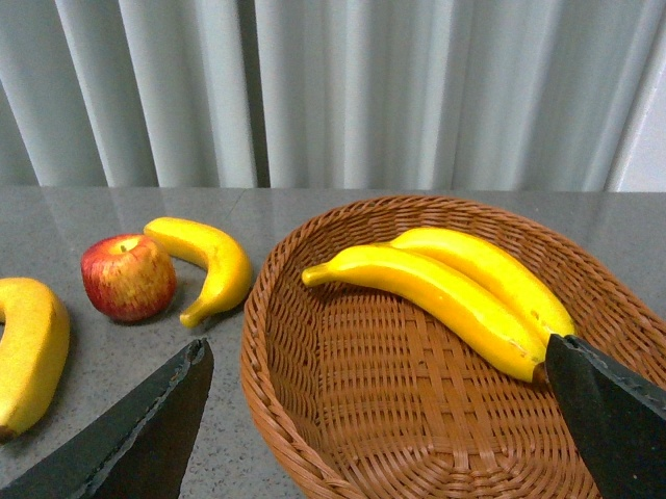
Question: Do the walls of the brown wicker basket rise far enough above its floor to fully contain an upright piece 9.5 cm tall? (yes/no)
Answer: no

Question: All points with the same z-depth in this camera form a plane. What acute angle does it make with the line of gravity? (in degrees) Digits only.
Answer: 29

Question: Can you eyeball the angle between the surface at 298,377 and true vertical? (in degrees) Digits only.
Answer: 36

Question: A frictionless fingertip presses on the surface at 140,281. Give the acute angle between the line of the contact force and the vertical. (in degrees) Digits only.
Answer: 77

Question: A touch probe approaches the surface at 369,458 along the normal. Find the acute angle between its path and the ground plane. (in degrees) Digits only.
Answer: 87

